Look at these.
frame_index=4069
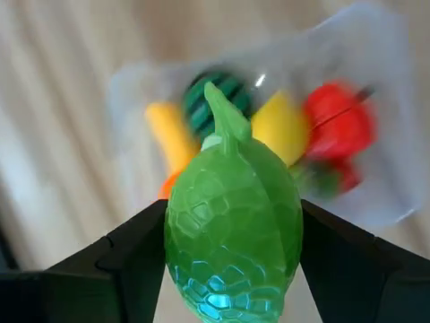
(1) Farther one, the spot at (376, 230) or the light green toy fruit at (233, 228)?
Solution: I'd go with the spot at (376, 230).
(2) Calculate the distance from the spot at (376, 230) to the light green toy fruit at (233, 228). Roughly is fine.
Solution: Best guess: 23 cm.
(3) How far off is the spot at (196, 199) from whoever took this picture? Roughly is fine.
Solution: Looks like 8 cm.
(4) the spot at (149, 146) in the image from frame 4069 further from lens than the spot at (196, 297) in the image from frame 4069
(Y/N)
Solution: Y
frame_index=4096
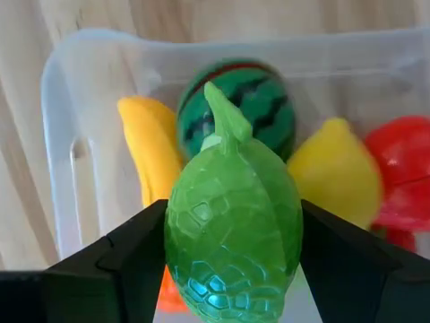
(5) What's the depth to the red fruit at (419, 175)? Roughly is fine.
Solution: 12 cm or so.
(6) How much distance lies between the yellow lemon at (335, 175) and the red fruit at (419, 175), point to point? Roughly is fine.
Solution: It's about 4 cm.
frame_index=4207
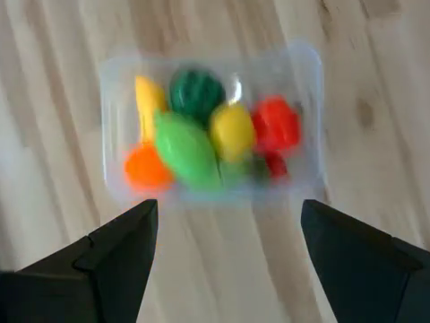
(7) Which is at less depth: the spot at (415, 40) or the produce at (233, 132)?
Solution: It looks like the produce at (233, 132) is nearer.
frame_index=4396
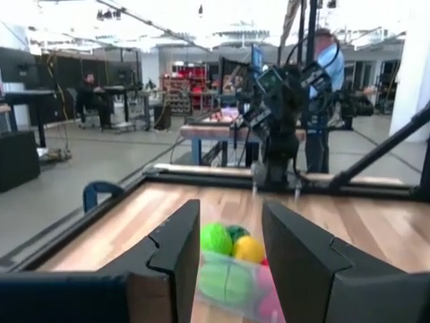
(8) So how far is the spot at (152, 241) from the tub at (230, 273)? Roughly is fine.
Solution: Approximately 30 cm.
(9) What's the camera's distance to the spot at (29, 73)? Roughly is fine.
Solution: Roughly 352 cm from the viewpoint.
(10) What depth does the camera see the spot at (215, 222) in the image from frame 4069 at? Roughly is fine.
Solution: 8 cm or so.
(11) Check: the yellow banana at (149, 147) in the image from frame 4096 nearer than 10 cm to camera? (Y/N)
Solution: N
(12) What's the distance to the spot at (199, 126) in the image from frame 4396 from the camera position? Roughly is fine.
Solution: Depth: 183 cm.
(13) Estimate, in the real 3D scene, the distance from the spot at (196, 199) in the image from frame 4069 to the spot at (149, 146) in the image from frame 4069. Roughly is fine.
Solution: ~22 cm
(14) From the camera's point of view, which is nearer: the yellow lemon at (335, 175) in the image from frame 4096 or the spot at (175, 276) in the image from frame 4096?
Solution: the spot at (175, 276) in the image from frame 4096
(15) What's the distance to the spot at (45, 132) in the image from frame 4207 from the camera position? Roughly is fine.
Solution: It's about 34 cm away.
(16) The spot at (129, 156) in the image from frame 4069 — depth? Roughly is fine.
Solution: It's 30 cm away.
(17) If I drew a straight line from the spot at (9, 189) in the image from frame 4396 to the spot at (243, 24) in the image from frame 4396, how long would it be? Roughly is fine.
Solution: Around 406 cm, point to point.
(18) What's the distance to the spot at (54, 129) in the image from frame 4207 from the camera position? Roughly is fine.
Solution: It's roughly 34 cm from the lens.
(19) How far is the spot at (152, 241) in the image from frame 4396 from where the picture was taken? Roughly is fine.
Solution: It's roughly 7 cm from the lens.
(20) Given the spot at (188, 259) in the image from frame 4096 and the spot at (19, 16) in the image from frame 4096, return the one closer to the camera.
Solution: I'd say the spot at (188, 259) in the image from frame 4096.
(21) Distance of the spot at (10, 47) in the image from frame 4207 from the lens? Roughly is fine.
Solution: The spot at (10, 47) in the image from frame 4207 sits about 35 cm away.
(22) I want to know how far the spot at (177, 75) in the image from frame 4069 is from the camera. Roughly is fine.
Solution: About 28 cm.
